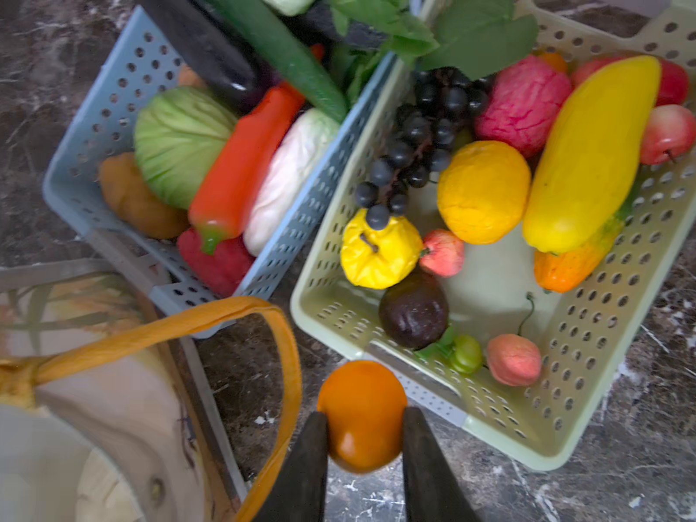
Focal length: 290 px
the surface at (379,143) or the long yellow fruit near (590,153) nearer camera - The long yellow fruit near (590,153).
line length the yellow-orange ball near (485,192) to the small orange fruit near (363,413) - 17 cm.
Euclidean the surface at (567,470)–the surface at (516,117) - 29 cm.
